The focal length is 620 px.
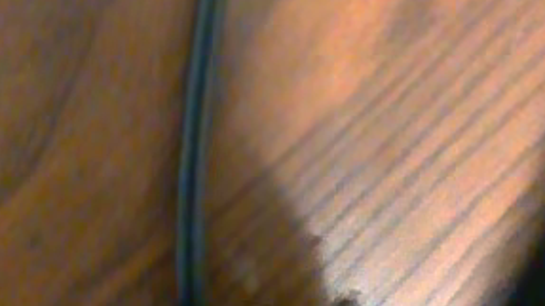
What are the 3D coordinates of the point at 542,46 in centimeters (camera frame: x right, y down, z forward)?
(4.5, -1.8, 11.0)

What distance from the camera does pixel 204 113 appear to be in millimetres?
98

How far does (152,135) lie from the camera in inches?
3.80

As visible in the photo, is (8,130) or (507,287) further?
(507,287)

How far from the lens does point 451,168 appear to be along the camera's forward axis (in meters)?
0.11

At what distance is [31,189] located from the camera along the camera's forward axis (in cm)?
9.3

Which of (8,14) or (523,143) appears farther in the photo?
(523,143)

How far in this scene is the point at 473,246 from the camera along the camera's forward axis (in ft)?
0.36

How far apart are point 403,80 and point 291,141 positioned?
0.02 metres

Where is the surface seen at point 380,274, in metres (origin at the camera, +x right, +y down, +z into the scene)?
(0.018, 0.020, 0.107)

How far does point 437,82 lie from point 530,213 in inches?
1.13

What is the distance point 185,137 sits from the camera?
3.83 inches

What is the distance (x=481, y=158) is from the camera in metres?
0.11

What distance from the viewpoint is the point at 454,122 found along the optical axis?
10.7 centimetres

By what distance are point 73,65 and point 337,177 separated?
0.05m

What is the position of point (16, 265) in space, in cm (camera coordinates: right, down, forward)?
(-4.0, 1.8, 9.3)

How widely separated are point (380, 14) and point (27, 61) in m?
0.06

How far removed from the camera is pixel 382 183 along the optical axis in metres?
0.10

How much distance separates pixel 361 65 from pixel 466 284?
4.2 centimetres
